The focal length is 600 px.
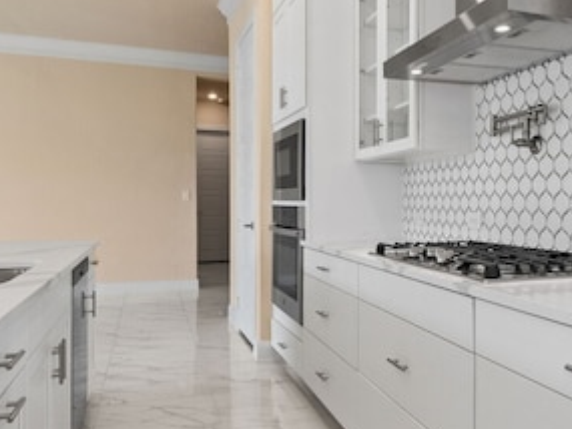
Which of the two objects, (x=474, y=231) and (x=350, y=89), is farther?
(x=350, y=89)

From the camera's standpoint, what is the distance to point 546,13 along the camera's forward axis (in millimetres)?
1576

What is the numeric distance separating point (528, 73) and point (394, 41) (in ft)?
2.55

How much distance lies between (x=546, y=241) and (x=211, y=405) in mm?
1926

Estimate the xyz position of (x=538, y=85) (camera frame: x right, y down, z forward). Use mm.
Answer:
(939, -481, 2089)

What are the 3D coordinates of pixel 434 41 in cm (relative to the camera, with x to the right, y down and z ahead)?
(51, -59, 198)

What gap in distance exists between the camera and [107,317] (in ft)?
19.0

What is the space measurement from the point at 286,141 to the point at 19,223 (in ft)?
15.0

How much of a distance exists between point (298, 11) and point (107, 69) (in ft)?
14.3

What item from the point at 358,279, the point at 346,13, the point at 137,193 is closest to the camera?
the point at 358,279

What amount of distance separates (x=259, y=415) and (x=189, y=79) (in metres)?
5.22

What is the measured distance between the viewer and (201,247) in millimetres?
10019

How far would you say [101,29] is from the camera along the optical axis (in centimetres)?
646

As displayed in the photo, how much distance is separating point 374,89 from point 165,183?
4.71 meters

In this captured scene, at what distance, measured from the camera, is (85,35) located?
6737mm

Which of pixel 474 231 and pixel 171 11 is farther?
pixel 171 11

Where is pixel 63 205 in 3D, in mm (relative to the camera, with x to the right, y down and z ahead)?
(-2410, -113, 7130)

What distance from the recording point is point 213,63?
24.2ft

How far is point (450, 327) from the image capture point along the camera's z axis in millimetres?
1575

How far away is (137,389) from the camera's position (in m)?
3.50

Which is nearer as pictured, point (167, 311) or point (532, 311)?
point (532, 311)

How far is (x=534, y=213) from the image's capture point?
2.12 meters

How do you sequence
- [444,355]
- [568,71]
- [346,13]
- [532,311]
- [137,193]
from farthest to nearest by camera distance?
1. [137,193]
2. [346,13]
3. [568,71]
4. [444,355]
5. [532,311]
